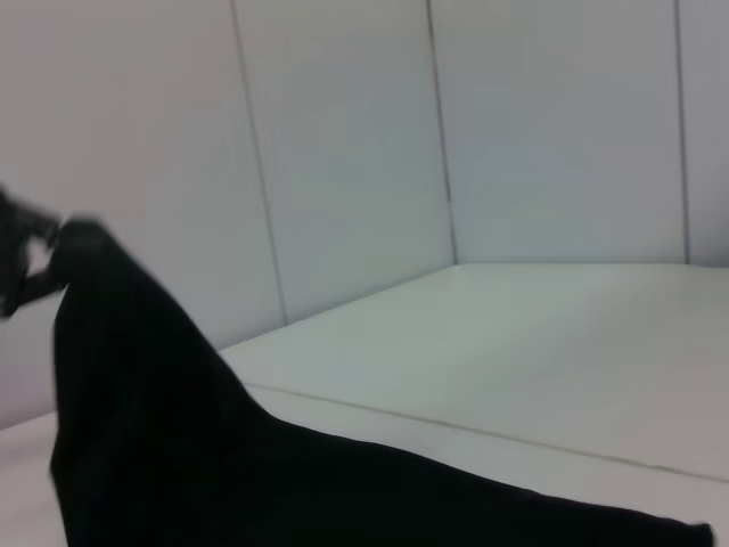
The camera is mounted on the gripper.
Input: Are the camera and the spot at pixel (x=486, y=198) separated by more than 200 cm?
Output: No
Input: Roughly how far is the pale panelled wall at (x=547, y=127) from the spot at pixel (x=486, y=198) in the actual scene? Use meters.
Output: 0.165 m
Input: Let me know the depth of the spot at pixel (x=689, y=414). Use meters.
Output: 0.512 m
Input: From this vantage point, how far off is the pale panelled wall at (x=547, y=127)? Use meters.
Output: 1.090 m
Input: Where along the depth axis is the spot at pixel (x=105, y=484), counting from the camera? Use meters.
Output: 0.469 m
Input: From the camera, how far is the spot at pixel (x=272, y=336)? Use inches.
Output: 37.2 in
